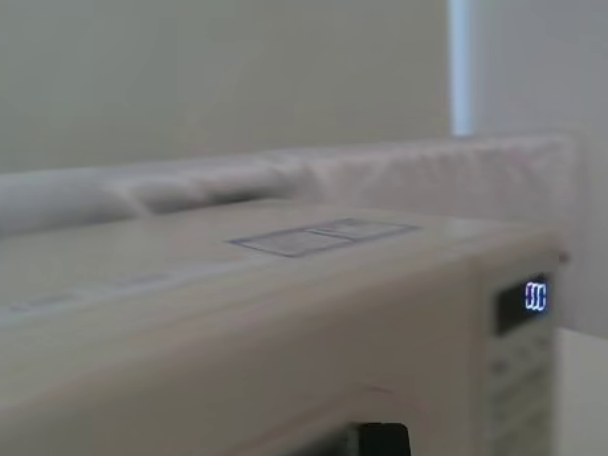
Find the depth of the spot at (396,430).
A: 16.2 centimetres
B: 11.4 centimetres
A
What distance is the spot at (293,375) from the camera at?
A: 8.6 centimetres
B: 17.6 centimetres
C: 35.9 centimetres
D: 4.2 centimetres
B
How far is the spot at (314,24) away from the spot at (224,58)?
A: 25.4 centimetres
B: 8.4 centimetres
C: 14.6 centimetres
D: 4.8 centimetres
C
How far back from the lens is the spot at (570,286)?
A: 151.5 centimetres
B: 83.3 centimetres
B
